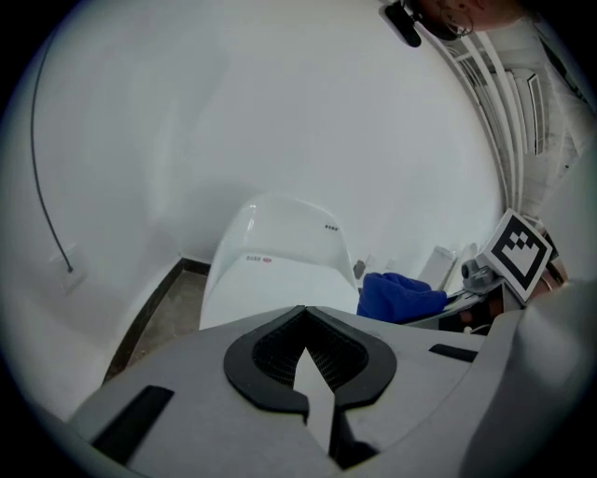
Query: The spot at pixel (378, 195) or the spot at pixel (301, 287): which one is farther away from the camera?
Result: The spot at pixel (378, 195)
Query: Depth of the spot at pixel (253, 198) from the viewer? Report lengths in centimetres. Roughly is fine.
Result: 38cm
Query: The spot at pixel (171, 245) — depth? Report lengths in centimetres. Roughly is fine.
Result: 61cm
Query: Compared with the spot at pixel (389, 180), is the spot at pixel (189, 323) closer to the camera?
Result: Yes
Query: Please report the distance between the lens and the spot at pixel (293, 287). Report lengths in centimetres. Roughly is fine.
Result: 31cm
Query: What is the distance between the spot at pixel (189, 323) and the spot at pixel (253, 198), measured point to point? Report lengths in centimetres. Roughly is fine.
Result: 63cm
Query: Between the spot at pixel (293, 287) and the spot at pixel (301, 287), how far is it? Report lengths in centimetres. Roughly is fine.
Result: 2cm
